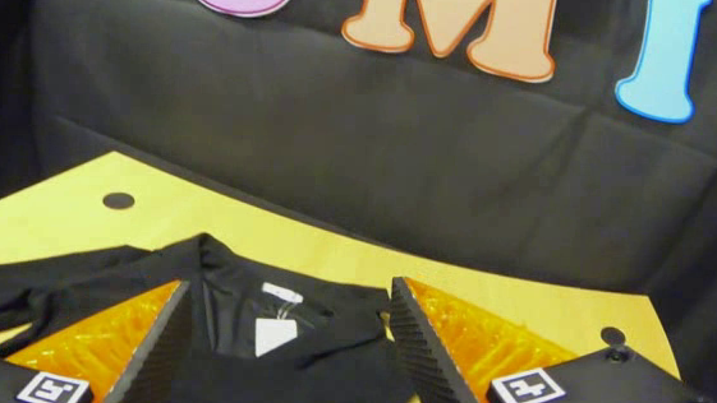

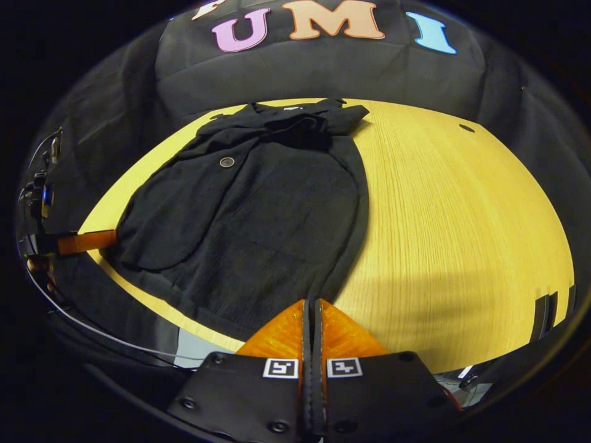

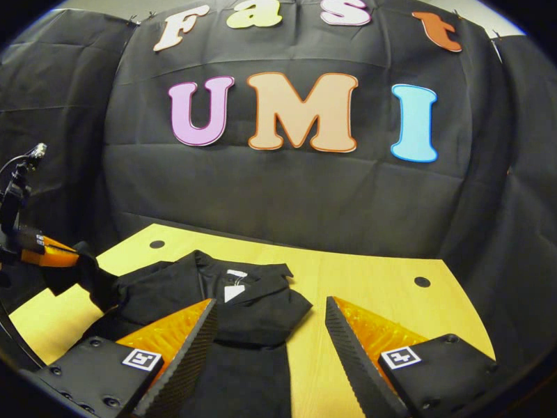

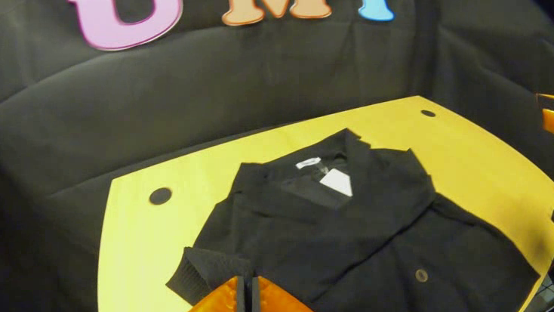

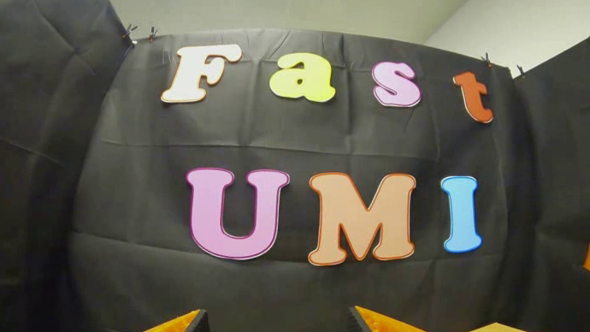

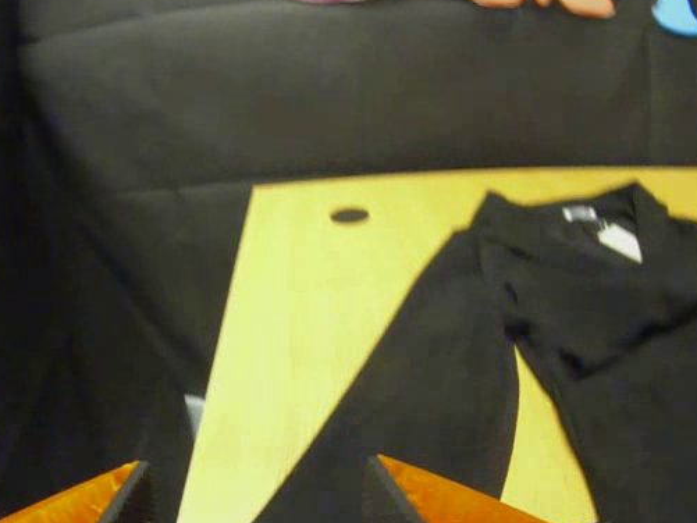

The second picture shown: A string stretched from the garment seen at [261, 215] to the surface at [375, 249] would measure 0.130 m.
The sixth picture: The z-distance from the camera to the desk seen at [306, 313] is 0.387 m.
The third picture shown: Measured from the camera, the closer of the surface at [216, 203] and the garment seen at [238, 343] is the garment seen at [238, 343].
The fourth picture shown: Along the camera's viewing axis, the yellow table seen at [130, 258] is 0.300 m out.
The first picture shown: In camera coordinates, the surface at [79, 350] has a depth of 0.089 m.
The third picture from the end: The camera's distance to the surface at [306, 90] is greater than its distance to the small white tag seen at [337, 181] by 0.267 m.
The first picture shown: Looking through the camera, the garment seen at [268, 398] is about 0.359 m away.
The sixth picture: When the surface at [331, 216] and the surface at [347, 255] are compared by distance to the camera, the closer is the surface at [347, 255].
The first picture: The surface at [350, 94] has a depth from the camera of 0.667 m.
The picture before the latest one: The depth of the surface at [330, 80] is 0.913 m.
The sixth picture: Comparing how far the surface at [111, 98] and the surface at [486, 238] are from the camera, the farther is the surface at [111, 98].
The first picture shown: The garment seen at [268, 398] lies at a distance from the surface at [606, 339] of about 0.520 m.
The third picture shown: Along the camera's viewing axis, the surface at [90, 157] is 0.812 m out.
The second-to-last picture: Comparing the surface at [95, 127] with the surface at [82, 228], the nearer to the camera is the surface at [82, 228].
